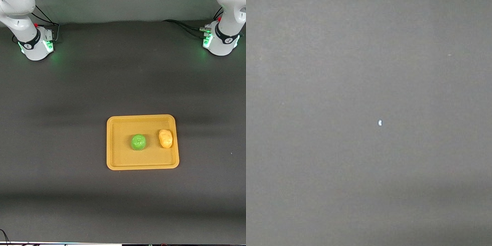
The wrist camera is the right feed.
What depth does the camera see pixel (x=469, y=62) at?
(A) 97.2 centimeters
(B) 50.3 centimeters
(B)

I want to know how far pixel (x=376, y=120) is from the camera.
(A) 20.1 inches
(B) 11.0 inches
(A)

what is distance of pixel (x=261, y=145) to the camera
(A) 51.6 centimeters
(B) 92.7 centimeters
(A)

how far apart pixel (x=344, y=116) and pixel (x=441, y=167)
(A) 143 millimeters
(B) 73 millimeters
(A)

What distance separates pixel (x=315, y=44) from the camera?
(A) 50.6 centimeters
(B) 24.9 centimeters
(A)

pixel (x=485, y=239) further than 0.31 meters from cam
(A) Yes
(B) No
(A)

